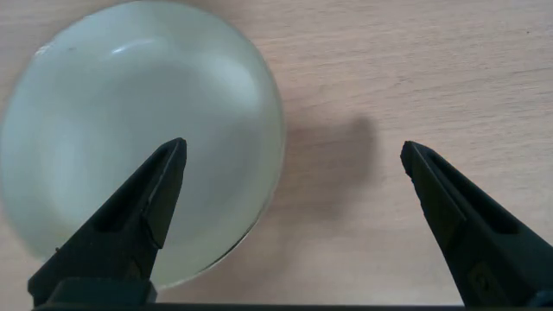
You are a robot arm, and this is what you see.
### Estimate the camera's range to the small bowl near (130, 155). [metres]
Roughly 0.166 m from the viewpoint.

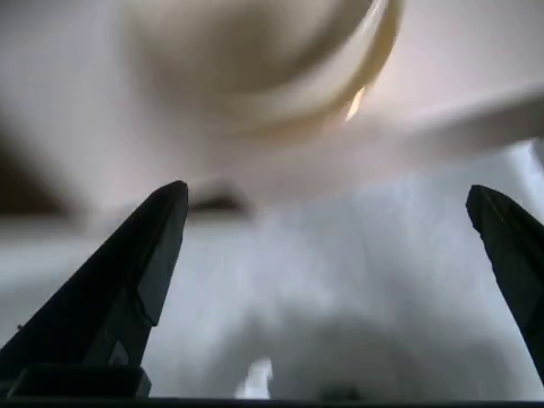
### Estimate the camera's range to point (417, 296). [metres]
Roughly 0.606 m from the viewpoint.

